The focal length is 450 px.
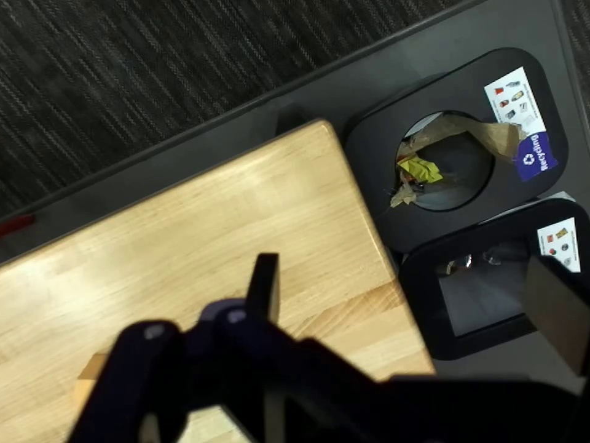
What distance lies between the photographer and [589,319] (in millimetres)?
120

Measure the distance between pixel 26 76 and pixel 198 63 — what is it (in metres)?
0.531

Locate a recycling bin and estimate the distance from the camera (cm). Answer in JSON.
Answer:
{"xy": [375, 169], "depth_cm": 90.9}

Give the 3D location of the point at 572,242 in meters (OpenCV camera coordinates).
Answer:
(0.601, 0.046, 0.941)

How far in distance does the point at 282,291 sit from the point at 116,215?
0.162 m

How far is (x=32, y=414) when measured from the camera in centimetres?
43.9

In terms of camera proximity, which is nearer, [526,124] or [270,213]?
[270,213]

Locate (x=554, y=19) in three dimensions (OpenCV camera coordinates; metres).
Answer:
(0.815, -0.635, 1.371)

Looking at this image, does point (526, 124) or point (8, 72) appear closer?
point (526, 124)

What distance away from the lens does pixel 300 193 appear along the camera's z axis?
1.317 ft

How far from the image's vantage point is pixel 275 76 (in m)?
1.462

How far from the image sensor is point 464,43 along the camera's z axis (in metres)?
1.386

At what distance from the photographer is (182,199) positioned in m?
0.403

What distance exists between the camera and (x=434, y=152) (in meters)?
1.072

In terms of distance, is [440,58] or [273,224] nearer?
[273,224]

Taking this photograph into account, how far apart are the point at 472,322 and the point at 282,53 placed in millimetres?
984

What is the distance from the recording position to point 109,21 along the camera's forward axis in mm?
1407

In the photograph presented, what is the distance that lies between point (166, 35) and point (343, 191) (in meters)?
1.237
